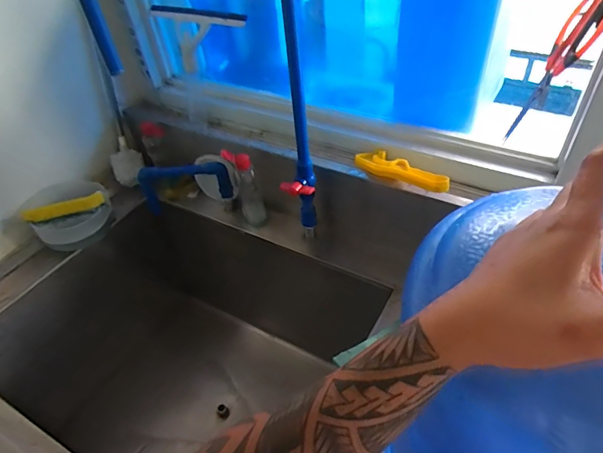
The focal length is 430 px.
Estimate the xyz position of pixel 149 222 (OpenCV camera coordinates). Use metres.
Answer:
(-0.314, -0.007, 0.900)

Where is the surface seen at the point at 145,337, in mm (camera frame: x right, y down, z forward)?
(-389, 277, 1088)

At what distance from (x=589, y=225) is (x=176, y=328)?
109.9cm

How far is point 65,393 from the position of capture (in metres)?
0.960

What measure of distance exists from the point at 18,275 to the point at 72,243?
0.345 ft

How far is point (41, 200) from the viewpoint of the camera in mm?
929

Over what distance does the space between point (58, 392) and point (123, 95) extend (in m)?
0.648

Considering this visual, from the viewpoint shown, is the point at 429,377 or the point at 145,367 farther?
the point at 145,367

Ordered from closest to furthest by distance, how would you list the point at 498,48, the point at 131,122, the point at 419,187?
1. the point at 419,187
2. the point at 498,48
3. the point at 131,122

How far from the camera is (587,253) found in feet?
0.683

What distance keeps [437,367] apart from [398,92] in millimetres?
662

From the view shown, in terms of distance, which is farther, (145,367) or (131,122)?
(145,367)

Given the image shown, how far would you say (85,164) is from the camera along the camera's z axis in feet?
3.258

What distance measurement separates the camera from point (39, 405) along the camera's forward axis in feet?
3.017

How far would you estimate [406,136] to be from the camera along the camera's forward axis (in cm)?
76.7

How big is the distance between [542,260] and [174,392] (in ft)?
4.012

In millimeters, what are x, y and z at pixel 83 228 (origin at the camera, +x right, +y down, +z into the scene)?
(-423, 3, 850)

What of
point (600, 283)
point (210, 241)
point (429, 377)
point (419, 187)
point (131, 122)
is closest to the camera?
point (600, 283)

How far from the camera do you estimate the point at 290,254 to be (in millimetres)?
1274

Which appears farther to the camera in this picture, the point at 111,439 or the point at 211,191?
the point at 111,439

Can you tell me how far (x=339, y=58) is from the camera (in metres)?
1.354

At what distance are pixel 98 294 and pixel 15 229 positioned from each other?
19.2 cm

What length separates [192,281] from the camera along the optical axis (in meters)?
1.123
